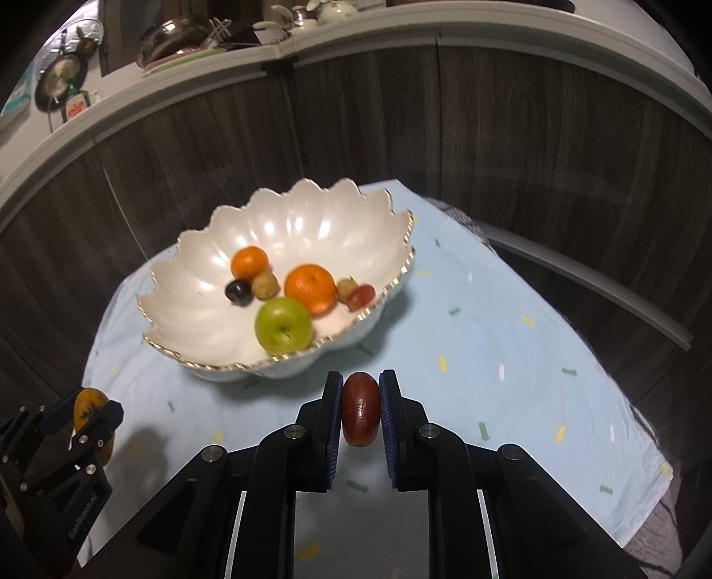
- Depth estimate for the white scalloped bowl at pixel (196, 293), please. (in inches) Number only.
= 11.1
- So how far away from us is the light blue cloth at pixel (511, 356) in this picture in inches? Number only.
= 7.9
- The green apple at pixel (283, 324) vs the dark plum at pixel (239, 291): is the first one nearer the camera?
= yes
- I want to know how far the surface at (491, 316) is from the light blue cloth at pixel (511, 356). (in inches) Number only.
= 1.8
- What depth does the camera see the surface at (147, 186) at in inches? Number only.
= 14.3
